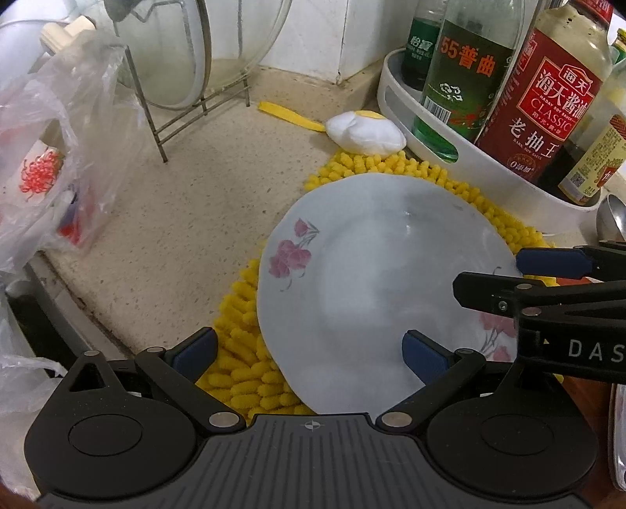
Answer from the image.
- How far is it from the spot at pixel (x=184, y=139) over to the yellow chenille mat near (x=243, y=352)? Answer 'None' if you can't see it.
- 8.8in.
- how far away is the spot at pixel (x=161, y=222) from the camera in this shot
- 8.1in.
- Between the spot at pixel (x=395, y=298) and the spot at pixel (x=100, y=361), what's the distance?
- 6.0in.
